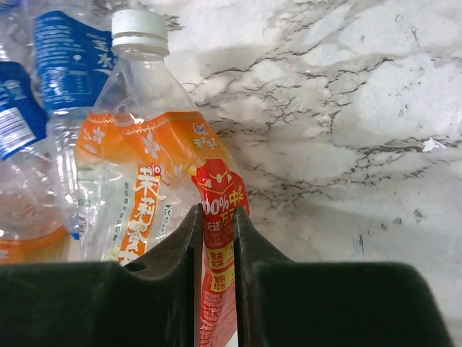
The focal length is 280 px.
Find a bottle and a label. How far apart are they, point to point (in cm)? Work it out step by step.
Bottle: at (149, 155), depth ≈ 14.7 cm
Label: at (76, 61), depth ≈ 21.5 cm
Gap across the image ≈ 10.9 cm
Depth gap = 21.5 − 14.7 = 6.8 cm
Total distance = √(gap across the image² + depth gap²) = √(10.9² + 6.8²) = 12.8 cm
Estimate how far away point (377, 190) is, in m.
0.16
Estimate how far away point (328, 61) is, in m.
0.17
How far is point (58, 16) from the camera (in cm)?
21.3
